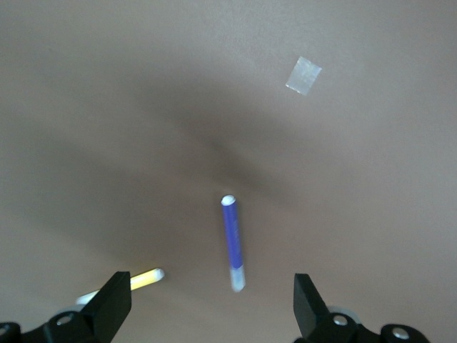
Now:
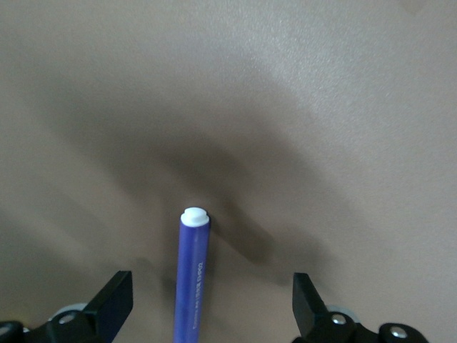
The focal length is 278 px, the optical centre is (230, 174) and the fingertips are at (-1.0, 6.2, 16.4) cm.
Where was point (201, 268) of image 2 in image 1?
[235, 223]
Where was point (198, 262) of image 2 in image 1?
[234, 218]
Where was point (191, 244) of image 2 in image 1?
[229, 213]
